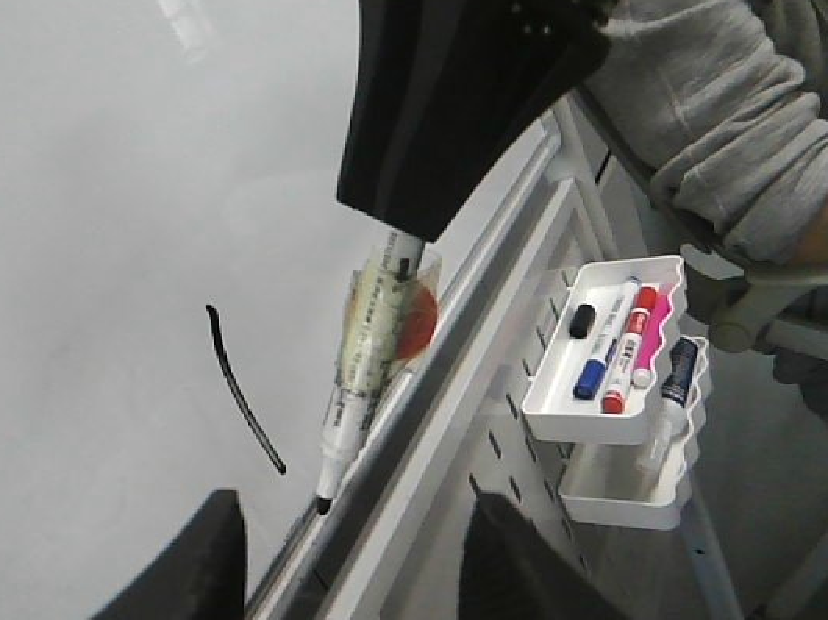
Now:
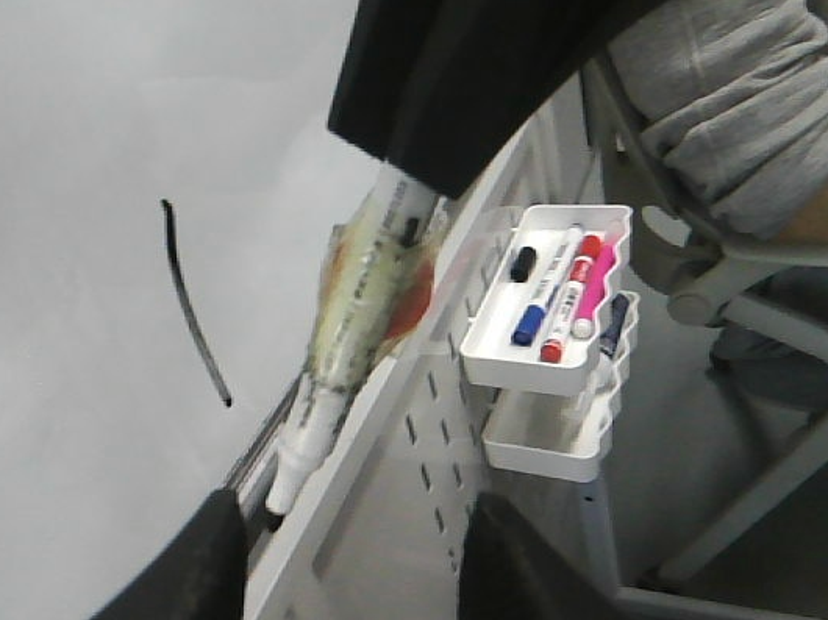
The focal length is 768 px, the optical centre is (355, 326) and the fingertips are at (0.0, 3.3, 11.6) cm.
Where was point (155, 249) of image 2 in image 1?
[204, 346]
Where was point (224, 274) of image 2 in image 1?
[268, 361]
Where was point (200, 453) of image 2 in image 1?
[260, 516]
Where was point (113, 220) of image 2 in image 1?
[167, 326]
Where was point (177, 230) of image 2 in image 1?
[222, 329]
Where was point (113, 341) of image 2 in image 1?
[173, 425]
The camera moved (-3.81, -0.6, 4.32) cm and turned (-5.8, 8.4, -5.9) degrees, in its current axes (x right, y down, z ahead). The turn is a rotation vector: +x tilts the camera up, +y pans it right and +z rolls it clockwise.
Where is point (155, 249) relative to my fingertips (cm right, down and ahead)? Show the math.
Match in image 1: (204, 346)
Lens distortion: small
Without the rotation = (204, 346) rotated by (5.8, -8.4, 5.9) degrees = (85, 245)
Parallax in x = 85 − 155 = -70 px
Pixels from centre = 85 − 355 = -270 px
Depth = (focal length × move right − pixels from centre × move ahead) ÷ parallax = (768 × (-3.81) − (-270) × 4.32) ÷ (-70) = (-2926.08 − (-1166.4)) ÷ (-70) = -1759.68 ÷ (-70) = 25.1 cm
Right of the camera = (x − centre x) × depth ÷ focal length = (155 − 355) × 25.1 ÷ 768 = -6.5 cm
Down from the camera = (y − centre y) × depth ÷ focal length = (249 − 326) × 25.1 ÷ 768 = -2.5 cm
Offset = (right, down, depth) − fingertips = (-6.5, -2.5, 25.1) − (0.0, 3.3, 11.6) = (-6.5, -5.8, 13.5) cm
Between the fingers? no
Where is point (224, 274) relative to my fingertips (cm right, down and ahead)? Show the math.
Match in image 1: (268, 361)
Lens distortion: small
Without the rotation = (268, 361) rotated by (5.8, -8.4, 5.9) degrees = (152, 268)
Parallax in x = 152 − 224 = -72 px
Pixels from centre = 152 − 355 = -203 px
Depth = (focal length × move right − pixels from centre × move ahead) ÷ parallax = (768 × (-3.81) − (-203) × 4.32) ÷ (-72) = (-2926.08 − (-876.96)) ÷ (-72) = -2049.12 ÷ (-72) = 28.5 cm
Right of the camera = (x − centre x) × depth ÷ focal length = (224 − 355) × 28.5 ÷ 768 = -4.9 cm
Down from the camera = (y − centre y) × depth ÷ focal length = (274 − 326) × 28.5 ÷ 768 = -1.9 cm
Offset = (right, down, depth) − fingertips = (-4.9, -1.9, 28.5) − (0.0, 3.3, 11.6) = (-4.9, -5.2, 16.9) cm
Between the fingers? no
